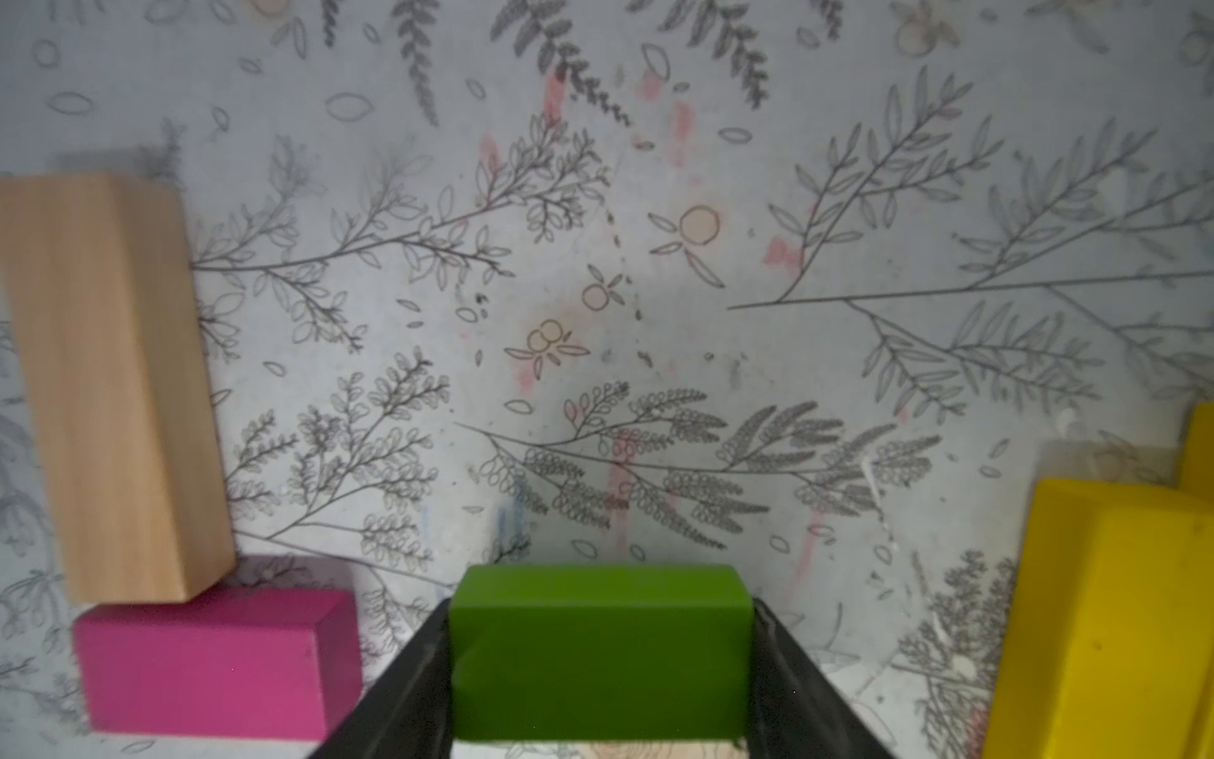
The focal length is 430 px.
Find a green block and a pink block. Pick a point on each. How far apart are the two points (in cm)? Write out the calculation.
Green block: pixel (588, 652), depth: about 8.3 cm
Pink block: pixel (242, 662), depth: about 9.8 cm
Gap in the image plane: about 8.1 cm
Depth gap = 9.8 - 8.3 = 1.5 cm
Total distance = sqrt(gap in the image plane^2 + depth gap^2) = sqrt(8.1^2 + 1.5^2) = 8.2 cm
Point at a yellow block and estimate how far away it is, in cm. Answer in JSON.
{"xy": [1102, 689], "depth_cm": 9.0}
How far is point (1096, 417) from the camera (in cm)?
9.7
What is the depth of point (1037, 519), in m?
0.098
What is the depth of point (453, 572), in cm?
11.0
